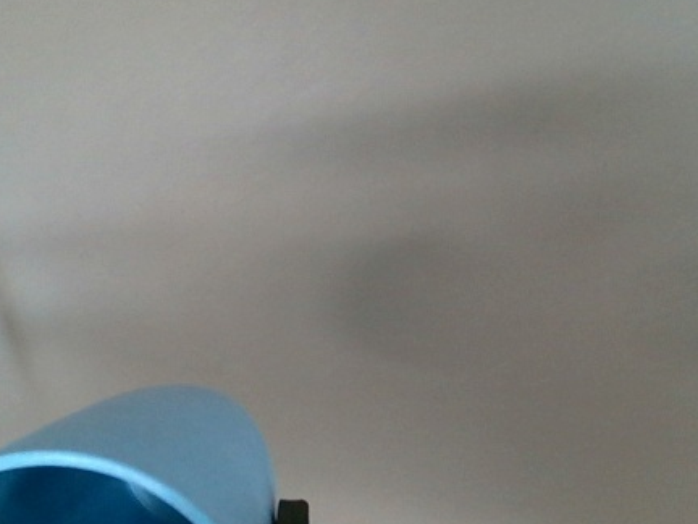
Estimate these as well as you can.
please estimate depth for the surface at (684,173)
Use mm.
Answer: Somewhere near 300mm.
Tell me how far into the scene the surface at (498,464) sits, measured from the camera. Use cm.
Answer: Maybe 39cm.
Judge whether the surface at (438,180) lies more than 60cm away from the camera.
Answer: No
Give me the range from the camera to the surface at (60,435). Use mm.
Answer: It's 124mm away.
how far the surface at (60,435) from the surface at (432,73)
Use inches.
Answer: The distance is about 11in.
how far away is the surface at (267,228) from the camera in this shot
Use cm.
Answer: Estimated at 43cm.
